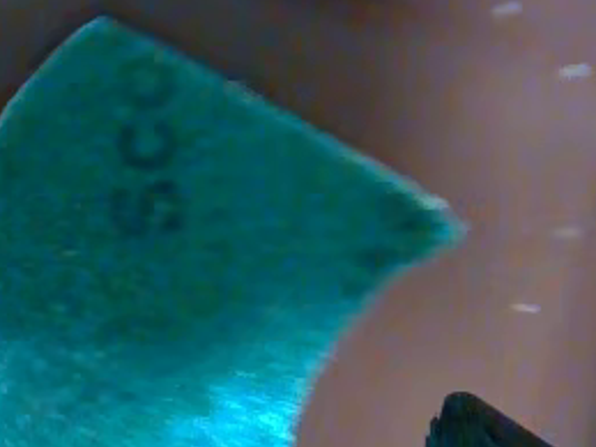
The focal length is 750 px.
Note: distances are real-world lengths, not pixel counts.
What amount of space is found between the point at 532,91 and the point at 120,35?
0.283ft

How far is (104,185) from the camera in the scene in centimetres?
10.5

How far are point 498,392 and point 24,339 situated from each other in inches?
3.79

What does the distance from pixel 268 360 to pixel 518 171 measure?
2.63 inches

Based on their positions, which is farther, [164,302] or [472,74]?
[472,74]

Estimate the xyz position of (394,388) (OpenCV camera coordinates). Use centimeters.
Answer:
(1.8, 3.1, 15.2)

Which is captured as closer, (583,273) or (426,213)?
(426,213)

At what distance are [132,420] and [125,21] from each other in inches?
2.59

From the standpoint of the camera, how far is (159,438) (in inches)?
4.54

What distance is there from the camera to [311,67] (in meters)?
0.14

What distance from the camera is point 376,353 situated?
5.91 inches

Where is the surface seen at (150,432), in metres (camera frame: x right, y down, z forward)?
(-0.023, 0.032, 0.115)

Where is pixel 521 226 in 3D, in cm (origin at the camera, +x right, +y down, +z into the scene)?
(4.3, 0.0, 15.7)

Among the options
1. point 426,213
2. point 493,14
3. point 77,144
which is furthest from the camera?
point 493,14

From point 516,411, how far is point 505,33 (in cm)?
7.5

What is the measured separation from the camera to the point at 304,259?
11.8 centimetres

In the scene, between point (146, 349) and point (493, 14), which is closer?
point (146, 349)

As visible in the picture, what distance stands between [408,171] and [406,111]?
0.037ft

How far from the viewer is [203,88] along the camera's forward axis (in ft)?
0.35

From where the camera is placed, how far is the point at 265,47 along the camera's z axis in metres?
0.14

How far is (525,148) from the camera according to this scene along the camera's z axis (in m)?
0.15

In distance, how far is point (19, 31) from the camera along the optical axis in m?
0.12

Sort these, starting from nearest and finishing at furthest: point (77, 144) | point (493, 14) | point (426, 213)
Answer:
point (77, 144), point (426, 213), point (493, 14)
